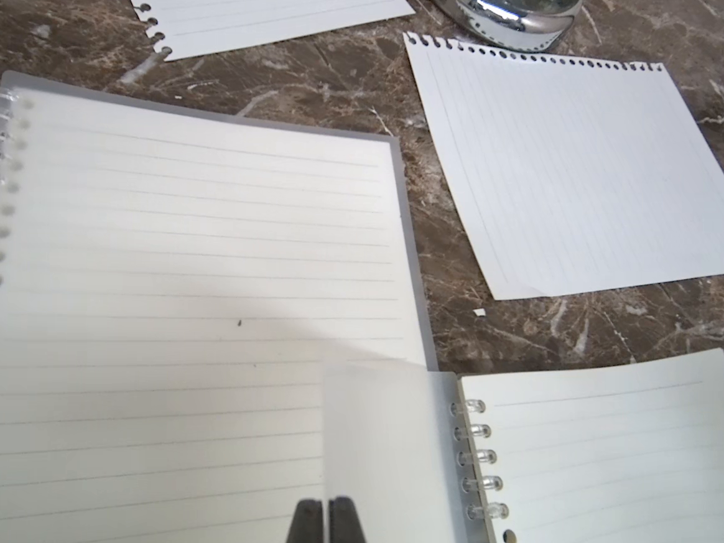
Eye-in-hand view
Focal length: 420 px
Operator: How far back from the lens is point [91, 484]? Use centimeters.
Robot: 13.0
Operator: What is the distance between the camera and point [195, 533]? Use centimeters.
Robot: 13.6
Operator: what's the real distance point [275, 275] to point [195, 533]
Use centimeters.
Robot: 9.7
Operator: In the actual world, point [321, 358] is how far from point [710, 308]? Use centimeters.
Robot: 26.0
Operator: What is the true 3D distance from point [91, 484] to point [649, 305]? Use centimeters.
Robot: 29.8
